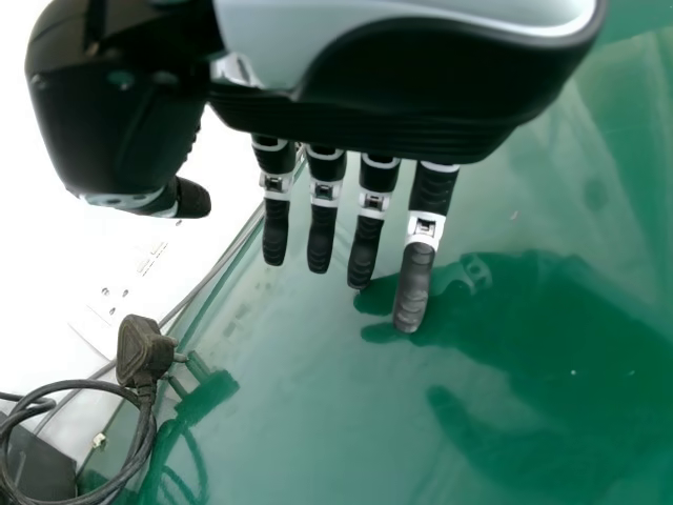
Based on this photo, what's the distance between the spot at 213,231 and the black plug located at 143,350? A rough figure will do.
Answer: 0.17 meters
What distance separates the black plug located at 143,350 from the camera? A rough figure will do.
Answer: 0.19 meters
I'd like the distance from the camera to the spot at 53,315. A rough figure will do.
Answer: 0.25 meters
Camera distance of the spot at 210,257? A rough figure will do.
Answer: 0.33 meters
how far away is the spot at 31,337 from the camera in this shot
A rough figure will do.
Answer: 0.23 meters
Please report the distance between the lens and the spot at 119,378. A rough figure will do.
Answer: 0.19 meters
